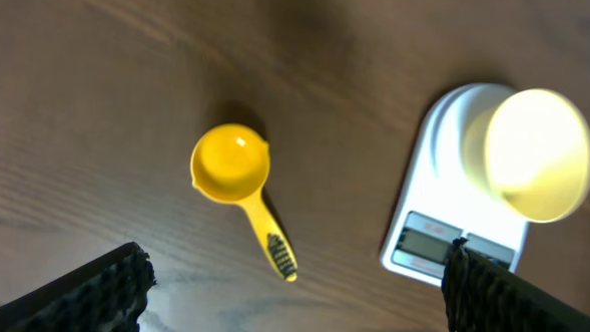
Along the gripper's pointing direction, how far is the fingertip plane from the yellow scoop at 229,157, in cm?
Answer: Roughly 18.5 centimetres.
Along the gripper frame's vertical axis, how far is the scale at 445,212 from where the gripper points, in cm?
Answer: The up/down offset of the scale at 445,212 from the tool axis, in the gripper's own frame, is 12.7 centimetres down.
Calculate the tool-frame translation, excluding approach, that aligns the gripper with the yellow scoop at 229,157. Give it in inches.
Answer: The gripper should go 2.4 inches to the left and 2.3 inches down.
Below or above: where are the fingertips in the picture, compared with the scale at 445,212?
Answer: In the picture, the fingertips are below the scale at 445,212.
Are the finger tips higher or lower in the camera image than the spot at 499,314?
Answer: The finger tips are higher in the camera image.
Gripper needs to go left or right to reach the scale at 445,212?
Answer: Right.
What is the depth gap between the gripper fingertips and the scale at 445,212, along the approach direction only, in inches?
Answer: The scale at 445,212: 7.8 inches.
